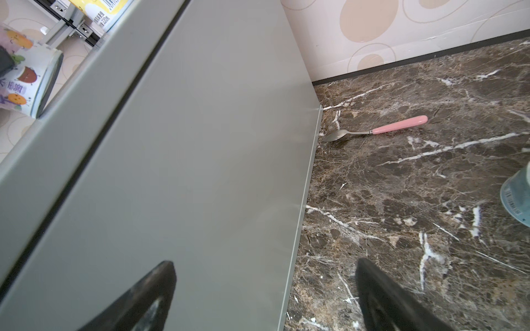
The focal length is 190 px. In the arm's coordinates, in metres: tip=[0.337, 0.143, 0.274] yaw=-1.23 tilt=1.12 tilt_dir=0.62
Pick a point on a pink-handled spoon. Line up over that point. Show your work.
Pink-handled spoon: pixel (334, 136)
Spot straight below the gripper: (349, 284)
Gap right in the picture ≈ 0.035 m, after correcting for the viewing angle (in raw pixels, the point is left of the landing spot)
Gap up in the picture ≈ 0.254 m
Picture right, in the arm's axes = (cos(yaw), sin(yaw)) = (cos(-1.23), sin(-1.23)) = (0.334, -0.942)
Picture up, in the arm's axes = (-sin(yaw), cos(yaw)) = (0.942, 0.334)
Move = gap right * picture right + gap up * picture up = 0.035 * (0.334, -0.942) + 0.254 * (0.942, 0.334) = (0.251, 0.052) m
New position = tip + move = (0.337, 0.143) + (0.251, 0.052) = (0.588, 0.195) m
Distance to move = sqrt(0.251^2 + 0.052^2) = 0.256 m
Lined up already (within 0.02 m)? 0.256 >= 0.02, so no
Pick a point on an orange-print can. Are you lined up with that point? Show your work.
Orange-print can: pixel (103, 11)
Spot straight below the gripper: (349, 284)
Gap right in the picture ≈ -0.152 m
Gap up in the picture ≈ 0.252 m
Picture right, in the arm's axes = (cos(yaw), sin(yaw)) = (cos(-1.23), sin(-1.23)) = (0.334, -0.942)
Picture up, in the arm's axes = (-sin(yaw), cos(yaw)) = (0.942, 0.334)
Move = gap right * picture right + gap up * picture up = -0.152 * (0.334, -0.942) + 0.252 * (0.942, 0.334) = (0.187, 0.227) m
New position = tip + move = (0.337, 0.143) + (0.187, 0.227) = (0.524, 0.370) m
Distance to move = sqrt(0.187^2 + 0.227^2) = 0.294 m
Lined up (within 0.02 m)? 0.294 >= 0.02, so no
